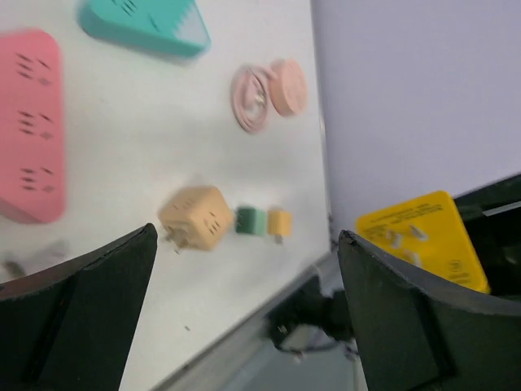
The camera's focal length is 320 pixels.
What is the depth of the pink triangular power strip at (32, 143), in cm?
24.1
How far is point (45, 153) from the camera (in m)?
0.24
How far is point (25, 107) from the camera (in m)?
0.23
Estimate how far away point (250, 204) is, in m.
0.53
